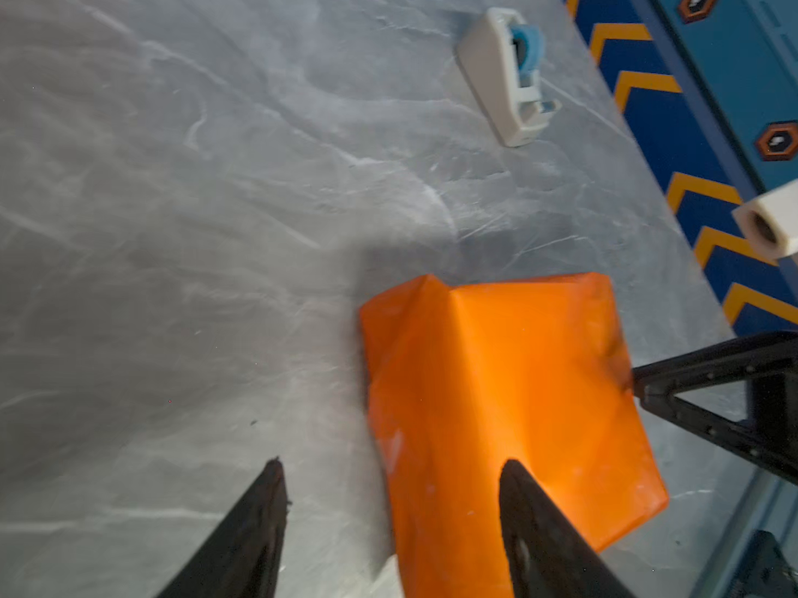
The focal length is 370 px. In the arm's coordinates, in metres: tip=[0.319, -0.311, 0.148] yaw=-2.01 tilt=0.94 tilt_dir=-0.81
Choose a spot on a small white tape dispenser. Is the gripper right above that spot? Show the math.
Small white tape dispenser: pixel (508, 74)
Where the gripper would land: (284, 459)
Error right in the picture ≈ 0.167 m
Error up in the picture ≈ 0.306 m
Picture right, in the arm's axes = (cos(yaw), sin(yaw)) = (cos(-2.01), sin(-2.01)) = (-0.425, -0.905)
Picture up, in the arm's axes = (-sin(yaw), cos(yaw)) = (0.905, -0.425)
Move = error right * picture right + error up * picture up = 0.167 * (-0.425, -0.905) + 0.306 * (0.905, -0.425) = (0.206, -0.281) m
Goal = tip + move = (0.319, -0.311) + (0.206, -0.281) = (0.525, -0.592) m
Distance to move = sqrt(0.206^2 + (-0.281)^2) = 0.348 m
Lined up (within 0.02 m)? 0.348 >= 0.02, so no
